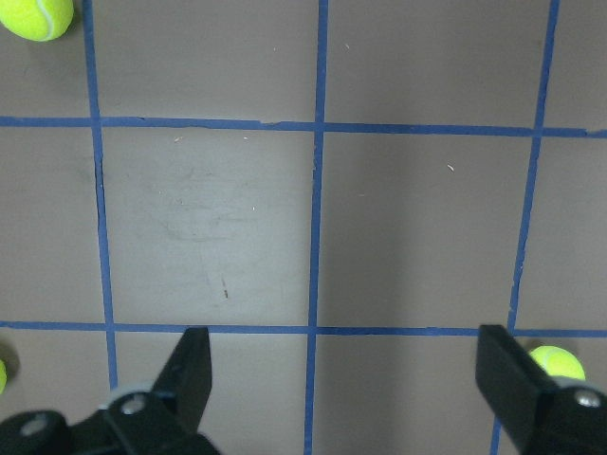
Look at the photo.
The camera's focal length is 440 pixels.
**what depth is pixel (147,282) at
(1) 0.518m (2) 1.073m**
1

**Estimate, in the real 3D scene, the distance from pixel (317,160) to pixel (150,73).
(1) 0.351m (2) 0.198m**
2

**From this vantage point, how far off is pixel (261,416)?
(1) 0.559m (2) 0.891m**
1

